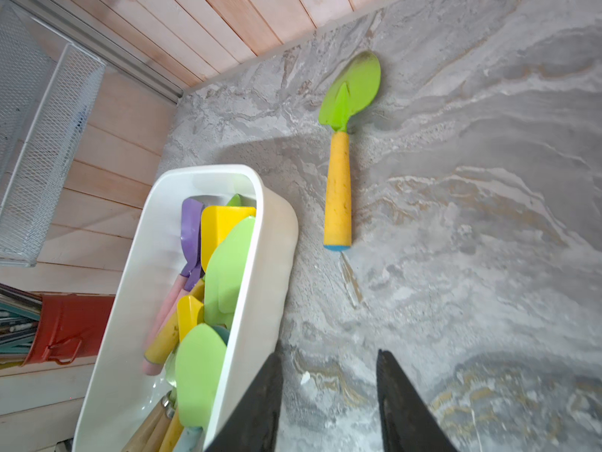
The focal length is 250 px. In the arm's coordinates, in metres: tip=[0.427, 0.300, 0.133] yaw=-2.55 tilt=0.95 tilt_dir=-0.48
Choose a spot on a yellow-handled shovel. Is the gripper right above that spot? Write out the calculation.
Yellow-handled shovel: pixel (339, 164)
Where the gripper would land: (420, 343)
Error right in the image: about -0.046 m
Error up in the image: about 0.137 m
Image right, in the arm's axes = (cos(yaw), sin(yaw)) = (cos(-2.55), sin(-2.55)) = (-0.830, -0.558)
Image up, in the arm's axes = (-sin(yaw), cos(yaw)) = (0.558, -0.830)
Move = error right * image right + error up * image up = -0.046 * (-0.830, -0.558) + 0.137 * (0.558, -0.830) = (0.115, -0.088) m
Goal = tip + move = (0.427, 0.300) + (0.115, -0.088) = (0.542, 0.212) m
Length of the move = sqrt(0.115^2 + (-0.088)^2) = 0.145 m
Lined up (within 0.02 m)? 0.145 >= 0.02, so no
